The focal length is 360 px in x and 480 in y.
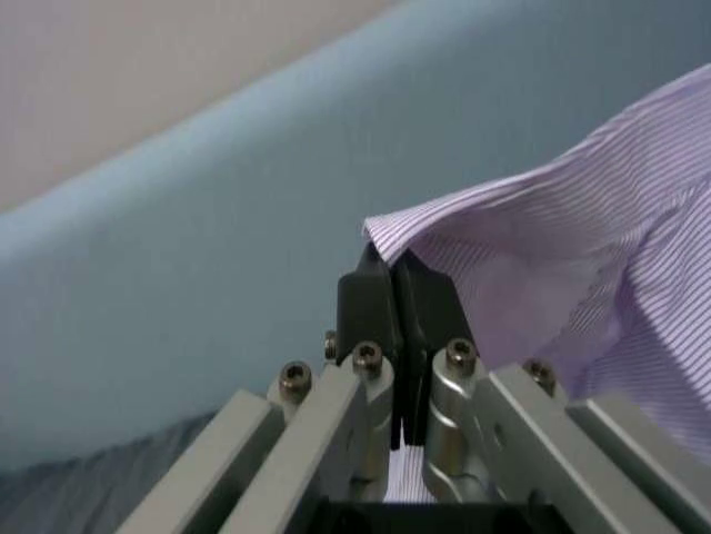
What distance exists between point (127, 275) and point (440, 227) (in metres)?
0.604

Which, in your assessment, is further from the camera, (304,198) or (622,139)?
(304,198)

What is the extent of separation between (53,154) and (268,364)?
1.541 ft

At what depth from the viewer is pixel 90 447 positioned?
0.779 metres

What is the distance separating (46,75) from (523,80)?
0.717 meters

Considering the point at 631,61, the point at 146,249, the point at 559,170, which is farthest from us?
the point at 146,249

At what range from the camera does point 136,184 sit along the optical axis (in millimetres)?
561

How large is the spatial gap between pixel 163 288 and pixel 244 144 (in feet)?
0.778

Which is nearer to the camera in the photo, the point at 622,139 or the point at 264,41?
the point at 622,139

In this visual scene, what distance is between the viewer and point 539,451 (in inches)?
2.54

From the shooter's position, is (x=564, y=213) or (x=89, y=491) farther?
(x=89, y=491)

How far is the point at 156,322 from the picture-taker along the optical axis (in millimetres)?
625

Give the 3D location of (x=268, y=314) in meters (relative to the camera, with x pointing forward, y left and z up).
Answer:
(0.609, 0.138, -0.059)

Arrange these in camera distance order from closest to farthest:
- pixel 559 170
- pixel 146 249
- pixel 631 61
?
pixel 559 170, pixel 631 61, pixel 146 249

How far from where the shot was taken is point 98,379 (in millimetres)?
687

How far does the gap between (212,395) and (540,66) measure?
67.2 cm

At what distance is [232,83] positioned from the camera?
0.593 metres

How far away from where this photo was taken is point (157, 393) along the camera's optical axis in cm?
69.8

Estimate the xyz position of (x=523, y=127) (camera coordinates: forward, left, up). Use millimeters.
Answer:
(476, -228, 137)

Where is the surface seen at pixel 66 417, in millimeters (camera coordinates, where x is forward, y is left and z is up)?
(735, 577, -229)

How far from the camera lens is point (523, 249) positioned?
0.150m

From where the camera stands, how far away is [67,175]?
2.167 ft

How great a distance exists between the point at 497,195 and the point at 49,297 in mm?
738
